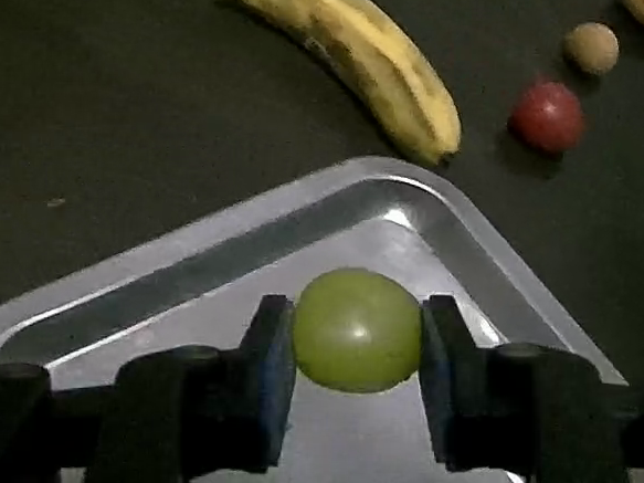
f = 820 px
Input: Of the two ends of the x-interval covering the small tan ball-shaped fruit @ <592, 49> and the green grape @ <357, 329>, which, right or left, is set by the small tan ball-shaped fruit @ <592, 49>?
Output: right
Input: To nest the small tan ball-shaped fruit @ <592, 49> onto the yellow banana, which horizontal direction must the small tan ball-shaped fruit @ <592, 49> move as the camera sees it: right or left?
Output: left
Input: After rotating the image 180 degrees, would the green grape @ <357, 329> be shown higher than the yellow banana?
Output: yes
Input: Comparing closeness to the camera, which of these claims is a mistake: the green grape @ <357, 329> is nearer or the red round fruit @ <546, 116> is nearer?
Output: the red round fruit is nearer
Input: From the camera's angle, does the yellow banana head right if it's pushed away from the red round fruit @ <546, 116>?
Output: no
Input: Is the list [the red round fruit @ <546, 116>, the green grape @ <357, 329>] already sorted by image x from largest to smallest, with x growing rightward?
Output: yes
